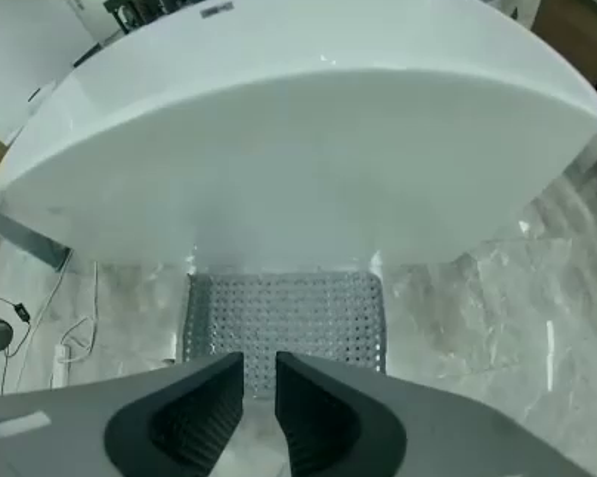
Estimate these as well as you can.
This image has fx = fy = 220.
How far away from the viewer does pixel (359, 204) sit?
Approximately 39.3 centimetres.

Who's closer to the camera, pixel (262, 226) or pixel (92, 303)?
Pixel (262, 226).

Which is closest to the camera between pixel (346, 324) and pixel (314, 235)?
Pixel (314, 235).

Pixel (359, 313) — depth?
Approximately 61.8 centimetres.

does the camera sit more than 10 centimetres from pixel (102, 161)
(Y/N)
Y.

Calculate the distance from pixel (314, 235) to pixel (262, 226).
Approximately 12.2 centimetres.

